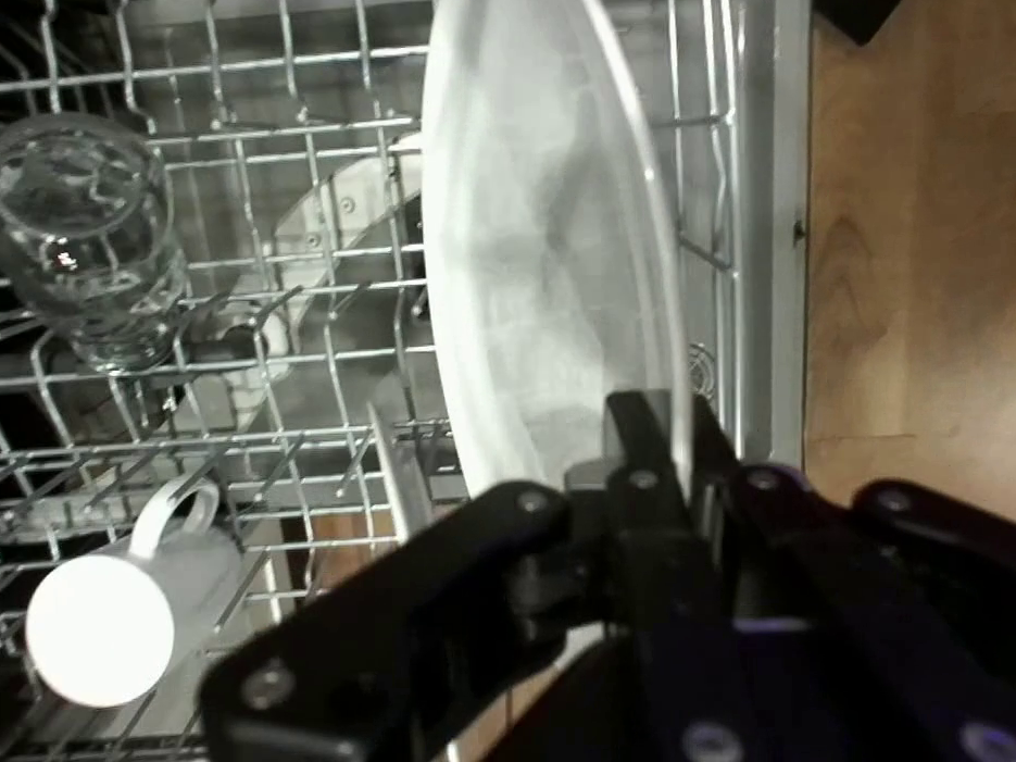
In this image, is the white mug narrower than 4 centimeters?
no
